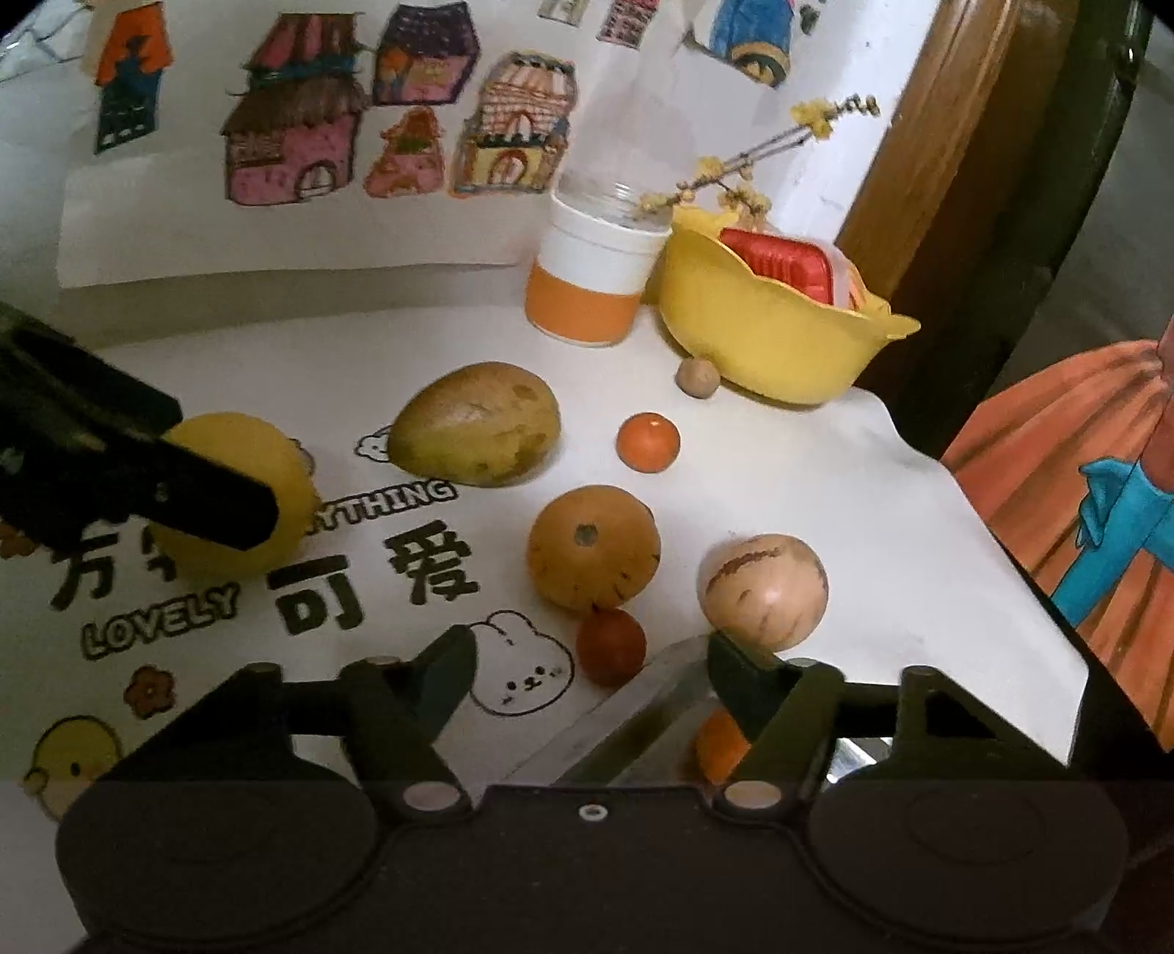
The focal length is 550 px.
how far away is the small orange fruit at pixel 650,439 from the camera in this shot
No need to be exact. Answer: Approximately 27 cm
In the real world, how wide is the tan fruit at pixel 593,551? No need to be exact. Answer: Approximately 5 cm
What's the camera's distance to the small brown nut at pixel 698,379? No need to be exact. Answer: Approximately 35 cm
